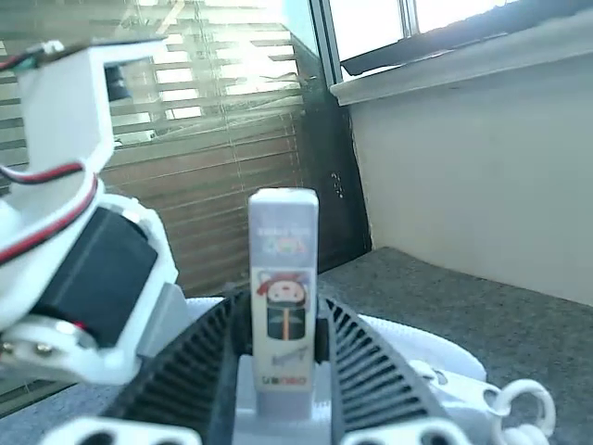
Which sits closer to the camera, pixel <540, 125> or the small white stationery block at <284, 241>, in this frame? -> small white stationery block at <284, 241>
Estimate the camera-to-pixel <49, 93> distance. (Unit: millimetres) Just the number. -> 130
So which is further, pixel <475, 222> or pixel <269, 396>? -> pixel <475, 222>
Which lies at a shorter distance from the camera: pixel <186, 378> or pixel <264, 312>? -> pixel <186, 378>
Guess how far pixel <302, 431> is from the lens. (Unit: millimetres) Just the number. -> 113
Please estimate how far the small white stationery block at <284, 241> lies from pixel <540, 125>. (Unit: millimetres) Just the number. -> 408
